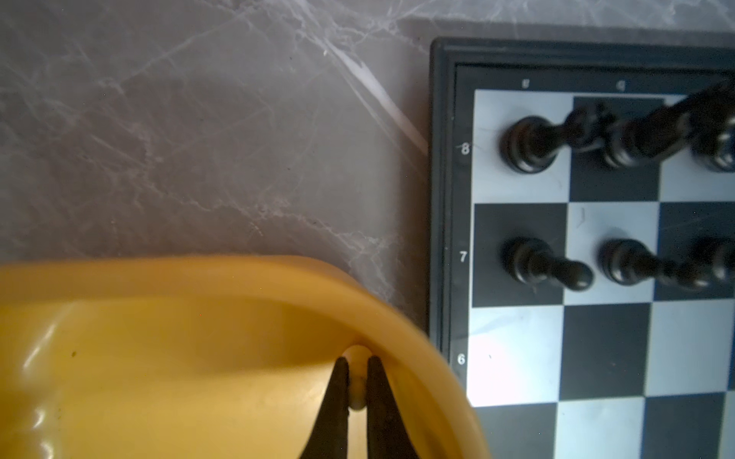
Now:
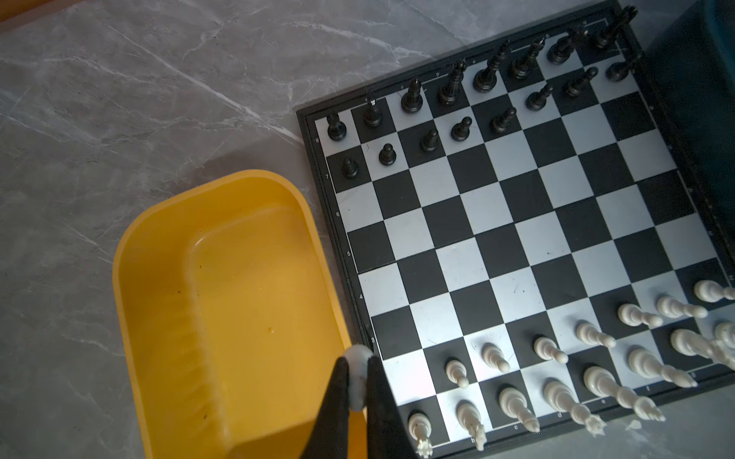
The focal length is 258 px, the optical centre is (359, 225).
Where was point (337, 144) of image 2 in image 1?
[513, 180]
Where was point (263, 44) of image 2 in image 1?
out of view
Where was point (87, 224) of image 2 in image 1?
out of view
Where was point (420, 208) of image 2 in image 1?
[643, 398]
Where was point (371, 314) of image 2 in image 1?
out of view
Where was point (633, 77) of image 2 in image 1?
out of view
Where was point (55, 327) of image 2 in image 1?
out of view
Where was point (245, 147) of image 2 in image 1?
[254, 80]
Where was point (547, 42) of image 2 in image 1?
out of view
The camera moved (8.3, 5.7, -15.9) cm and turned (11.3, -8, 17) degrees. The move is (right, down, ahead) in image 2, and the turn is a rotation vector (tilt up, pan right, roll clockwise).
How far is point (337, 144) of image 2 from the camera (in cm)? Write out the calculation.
Same point in image 1: (513, 180)
Lens distortion: small
With the camera's turn undone = (513, 180) rotated by (-11.3, 8, -17) degrees = (545, 178)
Shift in x = 545 - 337 = 208 px
Pixels from centre = 545 - 359 = 186 px
Depth = (focal length * move right - pixels from centre * move ahead) / shift = (258 * 8.3 - 186 * (-15.9)) / 208 = (2141.4 - (-2957.4)) / 208 = 5098.8 / 208 = 24.5 cm
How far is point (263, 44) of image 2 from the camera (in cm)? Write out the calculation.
Same point in image 1: out of view, so can't triangulate
Depth by eye: about 28.7 cm
